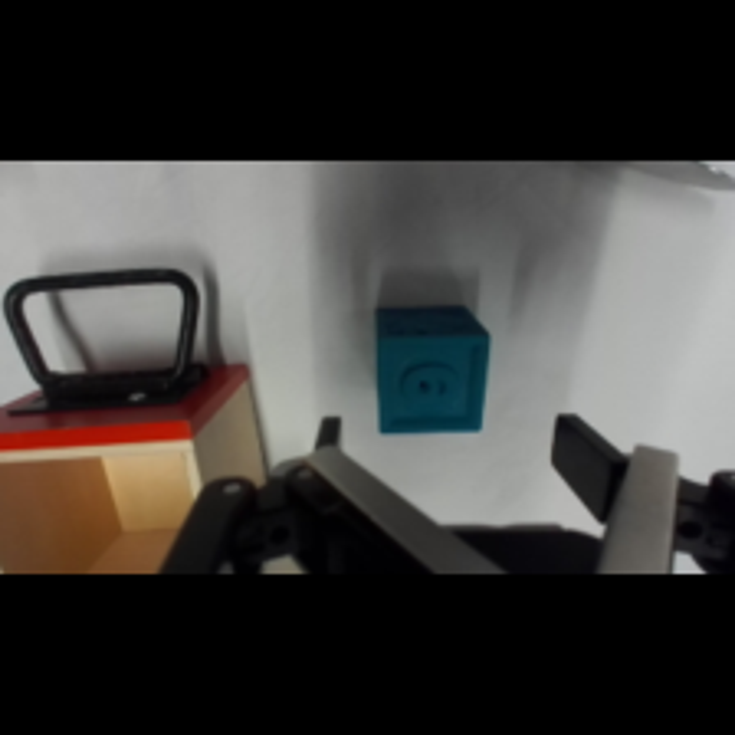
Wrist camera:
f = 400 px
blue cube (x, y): column 431, row 369
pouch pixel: Not in the image
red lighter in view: 0
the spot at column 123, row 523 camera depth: 28 cm
